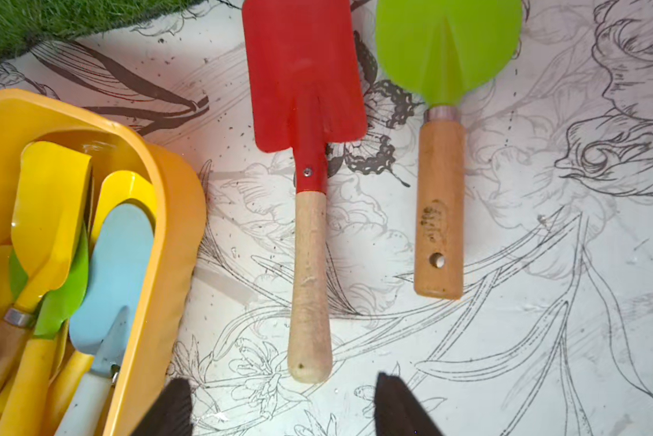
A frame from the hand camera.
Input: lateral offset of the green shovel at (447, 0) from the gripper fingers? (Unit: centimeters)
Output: 8.4 centimeters right.
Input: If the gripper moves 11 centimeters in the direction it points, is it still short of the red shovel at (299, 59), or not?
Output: Yes.
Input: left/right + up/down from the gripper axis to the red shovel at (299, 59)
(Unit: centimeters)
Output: 0.8 centimeters right / 4.4 centimeters up.
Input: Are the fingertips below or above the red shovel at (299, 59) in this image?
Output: Below.
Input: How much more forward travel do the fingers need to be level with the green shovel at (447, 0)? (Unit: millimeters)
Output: 160 millimeters.
